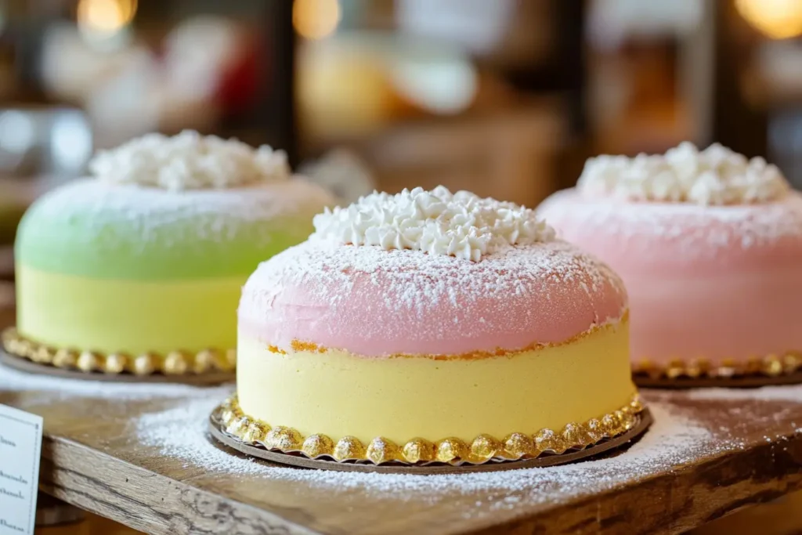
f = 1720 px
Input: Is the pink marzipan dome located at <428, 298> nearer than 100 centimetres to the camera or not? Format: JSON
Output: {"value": true}
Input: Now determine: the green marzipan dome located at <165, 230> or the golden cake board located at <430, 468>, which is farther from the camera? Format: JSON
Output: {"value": "green marzipan dome"}
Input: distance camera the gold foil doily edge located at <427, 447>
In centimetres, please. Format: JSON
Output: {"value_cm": 85.8}
